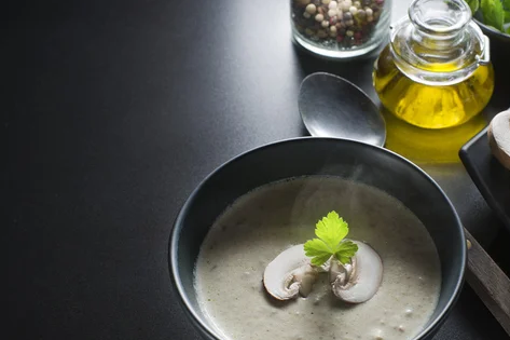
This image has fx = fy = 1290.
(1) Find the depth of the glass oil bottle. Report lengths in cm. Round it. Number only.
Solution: 67
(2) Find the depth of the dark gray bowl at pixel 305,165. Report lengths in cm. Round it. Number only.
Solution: 61
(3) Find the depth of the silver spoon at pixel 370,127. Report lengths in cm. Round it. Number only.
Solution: 69
